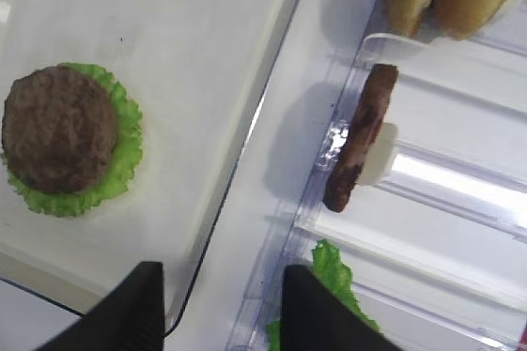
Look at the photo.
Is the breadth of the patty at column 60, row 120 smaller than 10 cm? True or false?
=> True
